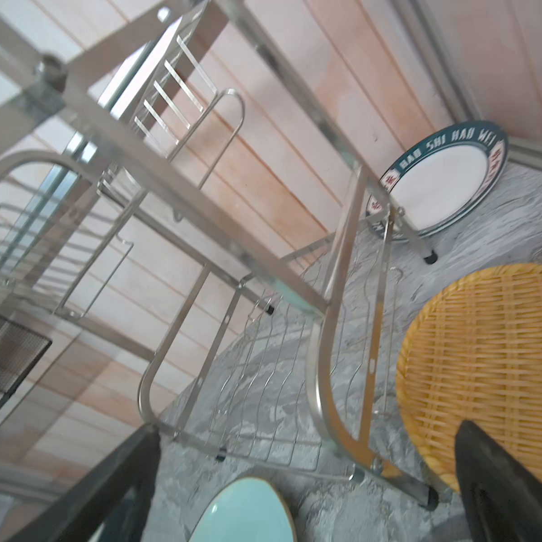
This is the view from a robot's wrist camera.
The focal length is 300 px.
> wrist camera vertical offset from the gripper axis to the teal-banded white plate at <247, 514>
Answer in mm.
Move 296 mm down.
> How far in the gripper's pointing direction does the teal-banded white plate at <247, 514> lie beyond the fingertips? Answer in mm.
126 mm from the fingertips.
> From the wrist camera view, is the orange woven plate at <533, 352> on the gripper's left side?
No.
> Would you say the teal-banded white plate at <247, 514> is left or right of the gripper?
left
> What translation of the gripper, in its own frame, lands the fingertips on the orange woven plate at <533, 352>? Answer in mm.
Move the gripper 174 mm right, 74 mm down and 123 mm forward.
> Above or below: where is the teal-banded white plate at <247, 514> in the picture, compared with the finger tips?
The teal-banded white plate at <247, 514> appears below the finger tips in the picture.
